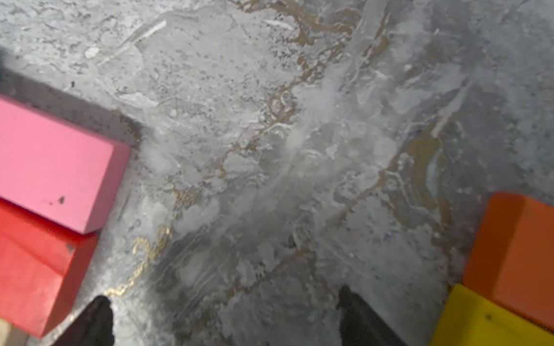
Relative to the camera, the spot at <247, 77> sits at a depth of 12 centimetres.
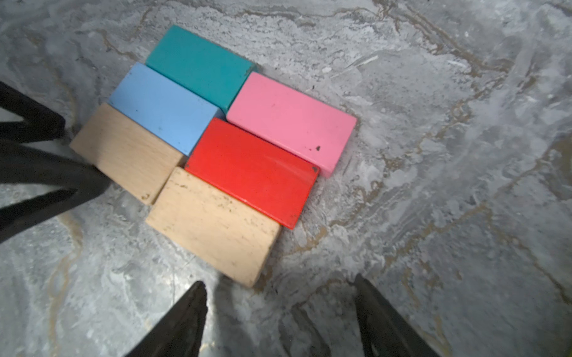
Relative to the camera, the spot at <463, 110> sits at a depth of 11 centimetres.
